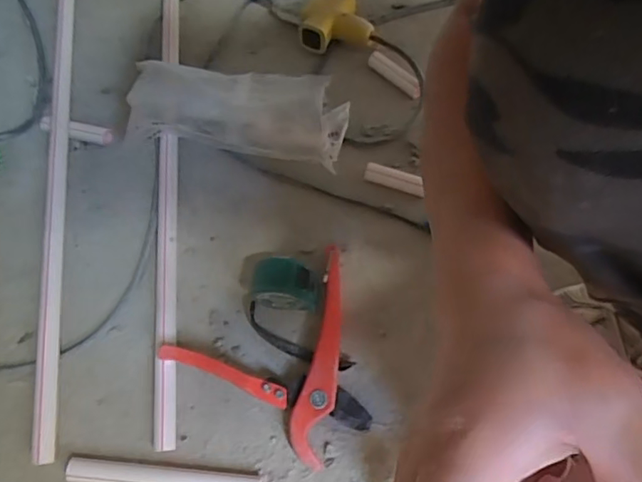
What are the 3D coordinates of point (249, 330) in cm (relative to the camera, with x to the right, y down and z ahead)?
(-7.2, 9.1, 55.2)

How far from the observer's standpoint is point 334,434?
511 mm

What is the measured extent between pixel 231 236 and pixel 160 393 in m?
0.180

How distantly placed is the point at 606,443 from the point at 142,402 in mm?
445

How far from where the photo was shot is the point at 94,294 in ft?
1.878

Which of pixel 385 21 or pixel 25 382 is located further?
pixel 385 21

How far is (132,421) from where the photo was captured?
1.709 feet

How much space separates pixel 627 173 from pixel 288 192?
1.543 feet

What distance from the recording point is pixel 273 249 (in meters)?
0.590

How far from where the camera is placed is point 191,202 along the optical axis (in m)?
0.613

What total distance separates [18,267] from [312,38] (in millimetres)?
430

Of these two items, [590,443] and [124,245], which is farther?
[124,245]

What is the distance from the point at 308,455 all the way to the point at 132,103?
0.404 meters

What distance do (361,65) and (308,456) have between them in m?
0.458

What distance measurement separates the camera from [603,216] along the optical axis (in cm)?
18.3

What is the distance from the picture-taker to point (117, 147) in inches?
25.22

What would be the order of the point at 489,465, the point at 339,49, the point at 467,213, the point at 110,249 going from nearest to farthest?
the point at 489,465
the point at 467,213
the point at 110,249
the point at 339,49

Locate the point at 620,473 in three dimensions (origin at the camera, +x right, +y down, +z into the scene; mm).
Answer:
(100, 77, 183)

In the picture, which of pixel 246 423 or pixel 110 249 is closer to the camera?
pixel 246 423

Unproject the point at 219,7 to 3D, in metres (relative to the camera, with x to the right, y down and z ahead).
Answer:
(-0.138, -0.318, 0.743)

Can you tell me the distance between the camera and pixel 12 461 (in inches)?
19.73

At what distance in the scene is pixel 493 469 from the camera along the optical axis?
17.4 centimetres

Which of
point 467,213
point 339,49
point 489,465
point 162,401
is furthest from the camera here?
point 339,49
